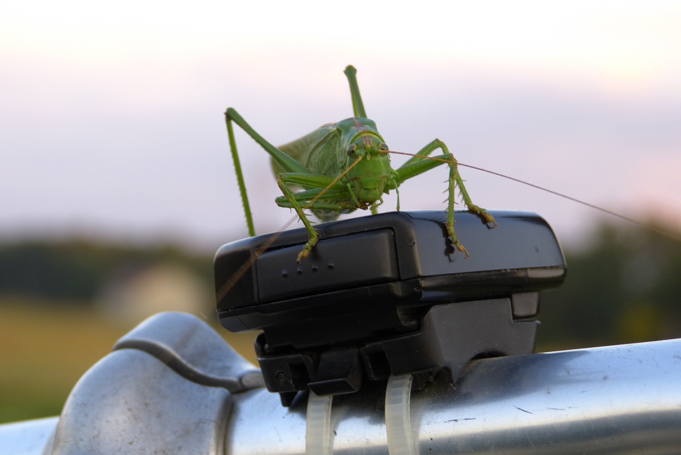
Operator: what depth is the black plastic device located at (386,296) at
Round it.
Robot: Approximately 0.16 meters.
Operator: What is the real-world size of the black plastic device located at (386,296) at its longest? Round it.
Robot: 0.05 meters or so.
